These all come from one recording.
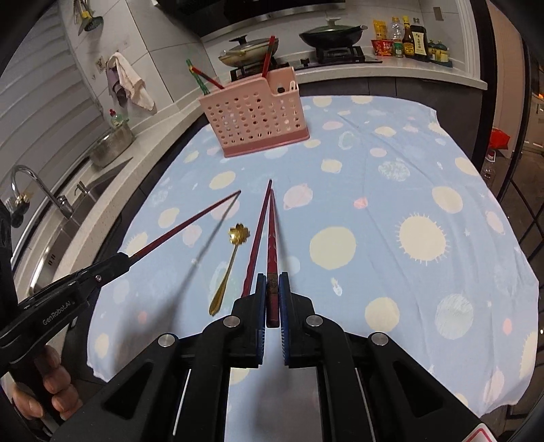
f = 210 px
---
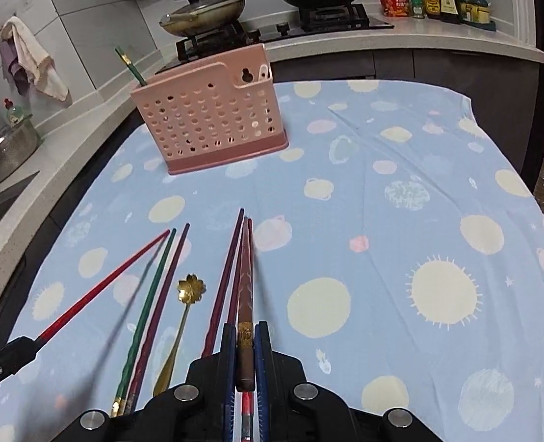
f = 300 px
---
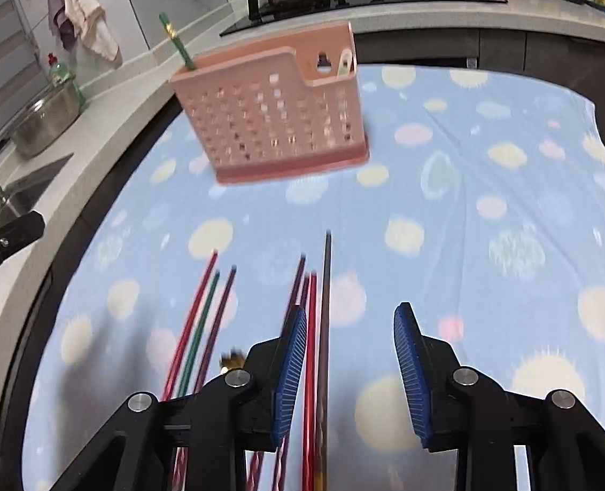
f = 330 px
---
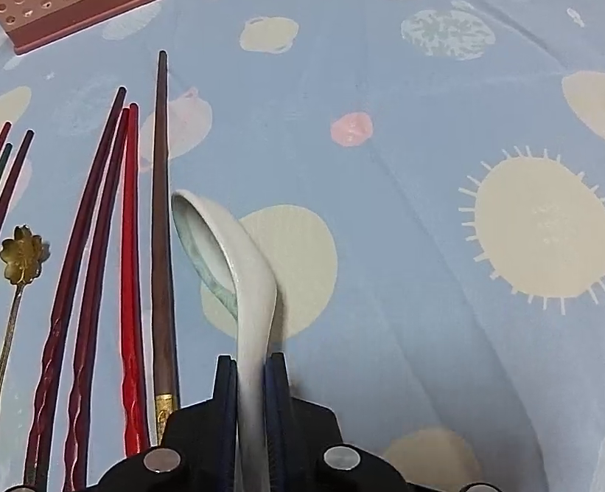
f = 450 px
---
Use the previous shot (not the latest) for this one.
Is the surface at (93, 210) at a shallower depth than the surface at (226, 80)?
No.

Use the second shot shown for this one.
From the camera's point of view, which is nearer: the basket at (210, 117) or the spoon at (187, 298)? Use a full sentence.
When the basket at (210, 117) and the spoon at (187, 298) are compared by distance to the camera, the closer is the spoon.

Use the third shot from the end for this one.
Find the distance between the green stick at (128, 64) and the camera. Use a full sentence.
The picture puts the green stick at (128, 64) at a depth of 0.372 m.

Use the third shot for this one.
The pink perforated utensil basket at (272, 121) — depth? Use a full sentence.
The camera depth at the pink perforated utensil basket at (272, 121) is 0.313 m.

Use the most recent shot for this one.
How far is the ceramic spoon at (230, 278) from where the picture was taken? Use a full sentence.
The camera depth at the ceramic spoon at (230, 278) is 0.160 m.

